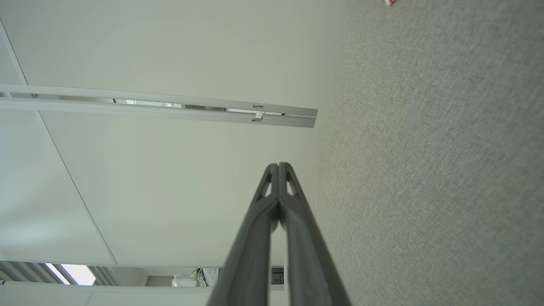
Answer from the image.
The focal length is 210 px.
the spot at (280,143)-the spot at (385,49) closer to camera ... The spot at (385,49).
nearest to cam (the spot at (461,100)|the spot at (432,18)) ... The spot at (461,100).
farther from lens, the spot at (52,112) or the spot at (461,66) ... The spot at (52,112).
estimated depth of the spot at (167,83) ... 26.9 inches.
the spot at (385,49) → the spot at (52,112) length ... 39.5 inches.
